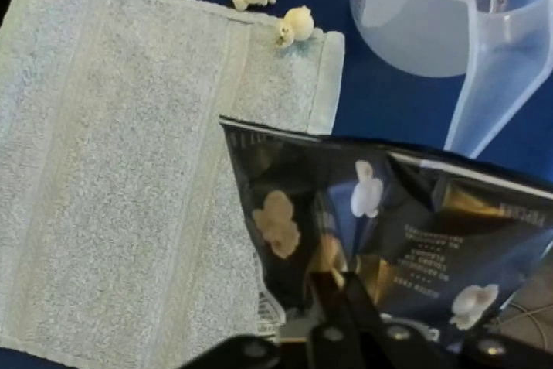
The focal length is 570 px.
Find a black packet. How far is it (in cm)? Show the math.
Pixel: (403, 214)
Edges: (243, 213), (537, 263)
Span in the image = √((537 − 243)² + (263 − 213)²) = 298 px
Actual span ≈ 8.7 cm
Depth = focal length × actual span ÷ span in the image = 570 × 8.7 ÷ 298 = 16.6 cm
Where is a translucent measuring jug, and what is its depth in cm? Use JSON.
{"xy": [455, 15], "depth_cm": 24.5}
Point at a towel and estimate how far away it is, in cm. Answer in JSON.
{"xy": [91, 272], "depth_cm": 34.2}
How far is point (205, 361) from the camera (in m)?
0.117
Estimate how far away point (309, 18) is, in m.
0.335
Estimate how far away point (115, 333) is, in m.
0.339
